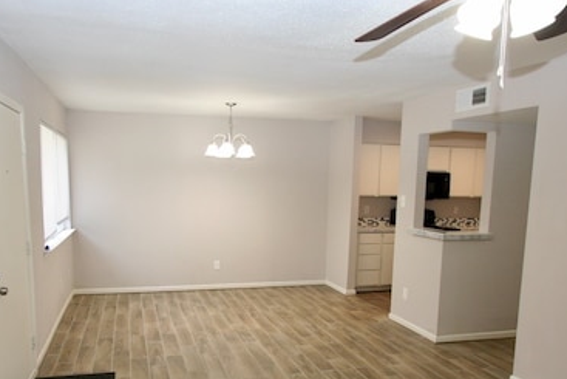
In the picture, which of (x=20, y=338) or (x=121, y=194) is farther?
(x=121, y=194)

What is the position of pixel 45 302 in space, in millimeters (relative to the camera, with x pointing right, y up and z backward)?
(-2250, -1065, -3536)

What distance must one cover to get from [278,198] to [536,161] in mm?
3510

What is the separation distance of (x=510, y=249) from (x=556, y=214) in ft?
4.22

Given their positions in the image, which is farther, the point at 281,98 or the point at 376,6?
the point at 281,98

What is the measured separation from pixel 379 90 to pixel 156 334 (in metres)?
3.36

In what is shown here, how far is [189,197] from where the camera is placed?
579 cm

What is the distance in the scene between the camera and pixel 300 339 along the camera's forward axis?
4088mm

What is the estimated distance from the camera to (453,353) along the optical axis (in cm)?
393

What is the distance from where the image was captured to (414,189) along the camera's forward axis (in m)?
4.62

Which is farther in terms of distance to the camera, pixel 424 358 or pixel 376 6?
pixel 424 358

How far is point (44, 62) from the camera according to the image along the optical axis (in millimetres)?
3091

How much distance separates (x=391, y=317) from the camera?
15.9 ft

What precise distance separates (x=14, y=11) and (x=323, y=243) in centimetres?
514

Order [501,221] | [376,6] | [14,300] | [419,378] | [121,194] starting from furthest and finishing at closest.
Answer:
[121,194] > [501,221] > [419,378] > [14,300] > [376,6]

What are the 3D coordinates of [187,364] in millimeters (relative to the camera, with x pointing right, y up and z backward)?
(-852, -1541, -3372)

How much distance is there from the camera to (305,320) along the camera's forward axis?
468 cm

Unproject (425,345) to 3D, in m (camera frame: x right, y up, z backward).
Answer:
(1.39, -1.57, -4.08)

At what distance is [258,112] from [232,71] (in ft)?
7.00

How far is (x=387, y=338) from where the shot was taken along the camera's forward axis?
424cm

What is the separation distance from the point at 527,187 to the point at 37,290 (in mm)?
4778

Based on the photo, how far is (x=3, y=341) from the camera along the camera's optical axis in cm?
234

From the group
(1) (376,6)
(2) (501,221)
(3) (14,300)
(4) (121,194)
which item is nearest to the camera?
(1) (376,6)
